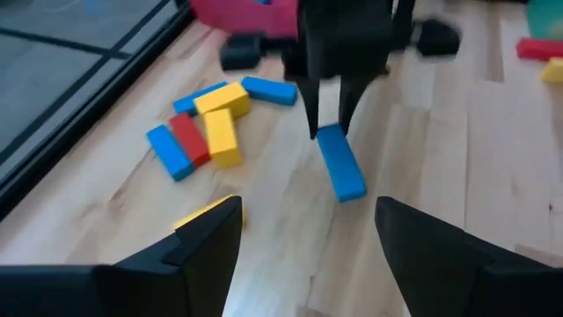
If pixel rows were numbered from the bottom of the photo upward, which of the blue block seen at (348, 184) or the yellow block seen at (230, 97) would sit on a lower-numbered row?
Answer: the blue block
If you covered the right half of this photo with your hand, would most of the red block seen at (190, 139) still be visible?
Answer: yes
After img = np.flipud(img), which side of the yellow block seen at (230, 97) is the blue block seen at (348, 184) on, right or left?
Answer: right
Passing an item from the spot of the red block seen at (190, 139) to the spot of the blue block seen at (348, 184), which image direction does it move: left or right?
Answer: right
